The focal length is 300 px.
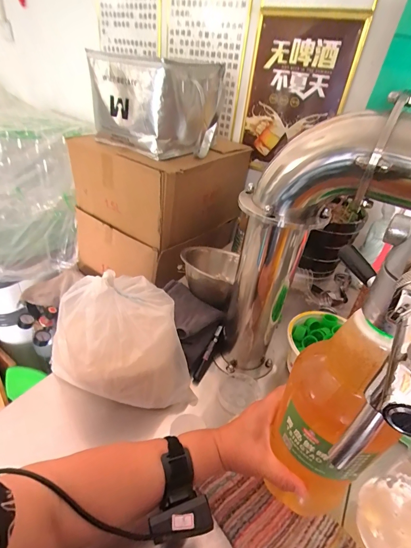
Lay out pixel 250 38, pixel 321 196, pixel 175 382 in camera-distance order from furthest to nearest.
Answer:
pixel 250 38, pixel 175 382, pixel 321 196

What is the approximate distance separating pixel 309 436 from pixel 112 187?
35.79 inches

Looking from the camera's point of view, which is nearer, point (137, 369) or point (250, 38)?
point (137, 369)

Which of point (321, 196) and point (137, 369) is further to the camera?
point (137, 369)

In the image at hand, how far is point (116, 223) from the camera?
3.667 ft

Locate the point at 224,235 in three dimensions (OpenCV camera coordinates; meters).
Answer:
(0.082, -0.168, 1.300)

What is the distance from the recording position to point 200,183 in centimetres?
95.1

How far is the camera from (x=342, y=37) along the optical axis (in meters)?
0.89

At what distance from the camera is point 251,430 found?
390 mm

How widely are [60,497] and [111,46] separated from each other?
4.772 ft

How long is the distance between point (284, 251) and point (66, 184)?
1015 mm

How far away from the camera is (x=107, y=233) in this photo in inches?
41.99

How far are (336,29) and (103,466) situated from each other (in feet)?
3.93

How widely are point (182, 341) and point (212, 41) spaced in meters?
1.03

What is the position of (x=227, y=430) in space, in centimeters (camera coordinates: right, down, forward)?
(2.9, 21.1, 40.5)

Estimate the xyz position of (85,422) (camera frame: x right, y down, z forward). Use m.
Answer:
(-0.220, 0.272, 0.548)

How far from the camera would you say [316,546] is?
0.40m

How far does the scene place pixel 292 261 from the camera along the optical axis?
0.50 meters

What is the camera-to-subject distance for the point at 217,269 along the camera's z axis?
0.84 m

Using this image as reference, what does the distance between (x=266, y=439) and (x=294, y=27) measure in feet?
3.71

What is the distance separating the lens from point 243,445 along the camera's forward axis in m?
0.38

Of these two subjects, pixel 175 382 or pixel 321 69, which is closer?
pixel 175 382

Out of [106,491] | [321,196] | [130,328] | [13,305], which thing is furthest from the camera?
[13,305]
